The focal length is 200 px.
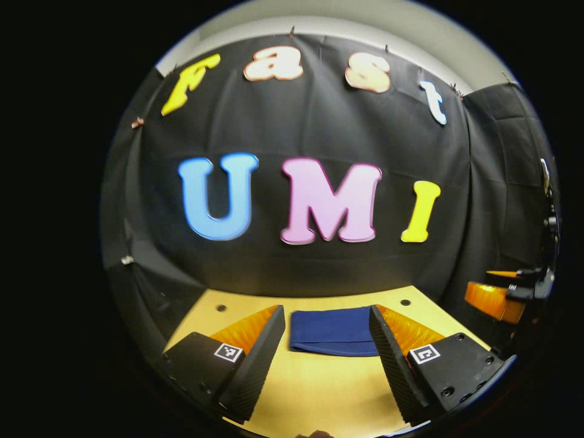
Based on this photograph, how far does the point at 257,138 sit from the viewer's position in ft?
1.949

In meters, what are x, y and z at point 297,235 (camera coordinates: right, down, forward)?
(0.017, 0.065, 0.685)

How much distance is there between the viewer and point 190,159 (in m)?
0.609

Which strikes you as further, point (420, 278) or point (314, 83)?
point (420, 278)

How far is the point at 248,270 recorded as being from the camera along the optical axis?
0.730m

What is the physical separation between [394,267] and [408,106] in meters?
0.816

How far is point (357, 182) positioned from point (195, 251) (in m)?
0.677

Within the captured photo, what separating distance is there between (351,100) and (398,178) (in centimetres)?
39.4

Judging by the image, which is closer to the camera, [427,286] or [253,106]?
[253,106]

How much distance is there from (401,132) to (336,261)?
0.638 metres

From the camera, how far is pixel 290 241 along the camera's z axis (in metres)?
0.689

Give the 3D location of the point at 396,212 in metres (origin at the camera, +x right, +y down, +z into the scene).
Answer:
(0.419, -0.034, 0.704)

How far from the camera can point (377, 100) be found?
0.555 metres

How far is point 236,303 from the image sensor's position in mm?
752

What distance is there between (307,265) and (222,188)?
0.449 m

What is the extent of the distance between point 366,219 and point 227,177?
0.524m

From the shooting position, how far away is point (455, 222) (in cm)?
72.6

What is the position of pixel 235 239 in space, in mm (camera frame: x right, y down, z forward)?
(-206, 84, 681)

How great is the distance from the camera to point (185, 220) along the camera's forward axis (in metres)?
0.655

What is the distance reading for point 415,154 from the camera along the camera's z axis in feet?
2.026
